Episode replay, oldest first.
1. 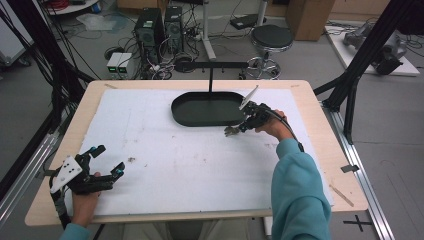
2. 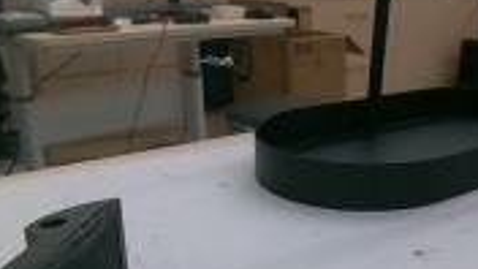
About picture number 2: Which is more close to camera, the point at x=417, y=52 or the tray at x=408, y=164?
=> The tray at x=408, y=164, it seems.
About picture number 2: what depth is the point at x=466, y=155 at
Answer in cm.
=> Around 37 cm.
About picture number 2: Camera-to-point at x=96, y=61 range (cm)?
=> Approximately 166 cm.
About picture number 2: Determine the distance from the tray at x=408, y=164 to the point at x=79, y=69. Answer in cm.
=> roughly 140 cm
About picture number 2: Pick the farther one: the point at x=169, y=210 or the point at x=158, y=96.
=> The farther one is the point at x=158, y=96.
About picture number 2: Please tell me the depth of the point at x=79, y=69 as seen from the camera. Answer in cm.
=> About 164 cm.
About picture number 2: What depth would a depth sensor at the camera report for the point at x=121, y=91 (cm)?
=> That's 170 cm.
